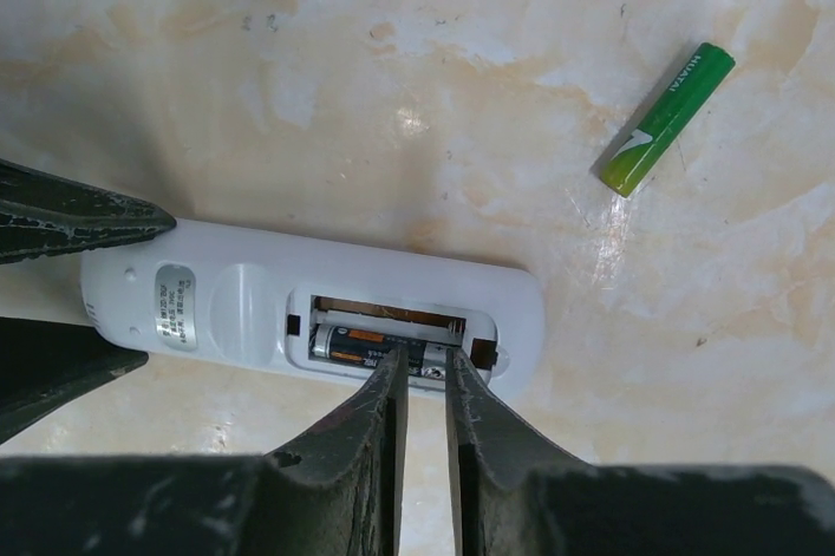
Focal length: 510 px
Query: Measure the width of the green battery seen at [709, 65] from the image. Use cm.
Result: 1.0cm.
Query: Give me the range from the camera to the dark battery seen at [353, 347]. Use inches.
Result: 6.0in.
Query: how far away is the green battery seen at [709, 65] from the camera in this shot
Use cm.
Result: 12.9cm.
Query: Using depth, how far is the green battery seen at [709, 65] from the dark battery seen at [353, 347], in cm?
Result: 12.3cm.
